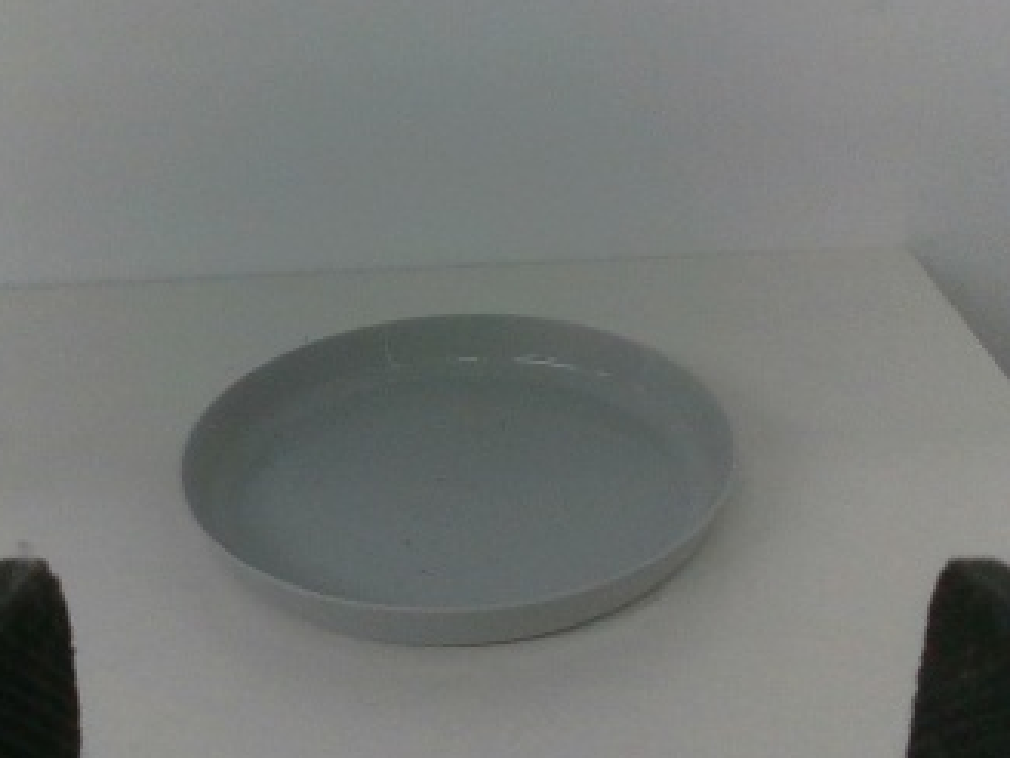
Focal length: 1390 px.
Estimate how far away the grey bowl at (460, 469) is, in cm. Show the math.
True size ≈ 18.4 cm
Opposite edges: (186, 479), (731, 479)
Size in the image = 731 − 186 = 545 px
Distance from the camera = focal length × true size ÷ size in the image = 1390 × 18.4 ÷ 545 = 46.9 cm
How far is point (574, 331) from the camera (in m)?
0.545
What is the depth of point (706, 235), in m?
0.656
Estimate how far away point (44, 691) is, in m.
0.109
